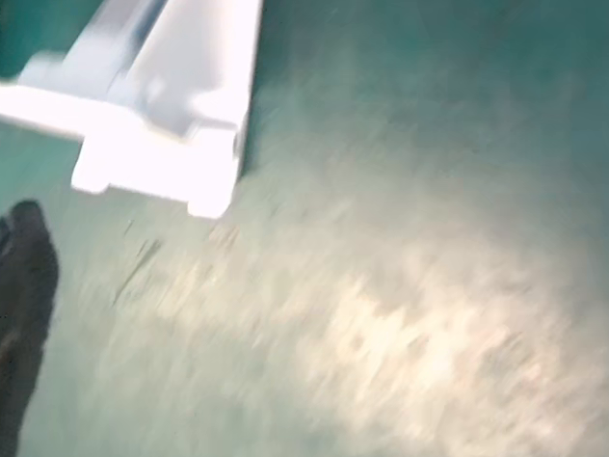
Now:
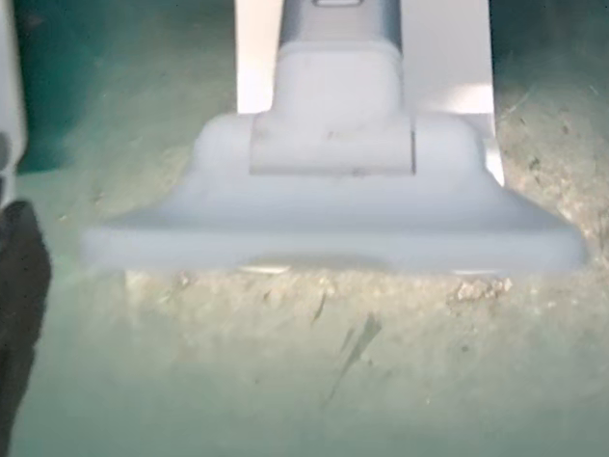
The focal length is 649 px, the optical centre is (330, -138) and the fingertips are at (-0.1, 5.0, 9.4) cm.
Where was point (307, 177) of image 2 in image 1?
[57, 91]
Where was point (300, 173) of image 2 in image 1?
[63, 87]
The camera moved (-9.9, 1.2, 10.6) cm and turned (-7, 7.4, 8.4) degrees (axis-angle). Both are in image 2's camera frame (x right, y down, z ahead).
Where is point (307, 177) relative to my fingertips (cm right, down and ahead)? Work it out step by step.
In image 1: (57, 91)
Lens distortion: small
Without the rotation = (57, 91) rotated by (7, -7.4, -8.4) degrees = (-2, 60)
Shift in x = -2 - 307 = -309 px
Pixels from centre = -2 - 330 = -332 px
Depth = (focal length * move right - pixels from centre * move ahead) / shift = (649 * (-9.9) - (-332) * 10.6) / (-309) = (-6425.1 - (-3519.2)) / (-309) = -2905.9 / (-309) = 9.4 cm
Right of the camera: about -0.3 cm
Down from the camera: about 4.3 cm
Offset = (right, down, depth) - fingertips = (-0.3, 4.3, 9.4) - (-0.1, 5.0, 9.4) = (-0.2, -0.7, 0.0) cm
Between the fingers? yes
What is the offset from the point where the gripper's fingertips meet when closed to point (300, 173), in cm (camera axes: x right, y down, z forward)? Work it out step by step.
In image 1: (63, 87)
Lens distortion: small
Without the rotation = (63, 87) rotated by (7, -7.4, -8.4) degrees = (4, 55)
Shift in x = 4 - 300 = -296 px
Pixels from centre = 4 - 330 = -326 px
Depth = (focal length * move right - pixels from centre * move ahead) / shift = (649 * (-9.9) - (-326) * 10.6) / (-296) = (-6425.1 - (-3455.6)) / (-296) = -2969.5 / (-296) = 10.0 cm
Right of the camera: about -0.5 cm
Down from the camera: about 4.5 cm
Offset = (right, down, depth) - fingertips = (-0.5, 4.5, 10.0) - (-0.1, 5.0, 9.4) = (-0.4, -0.5, 0.6) cm
Between the fingers? maybe
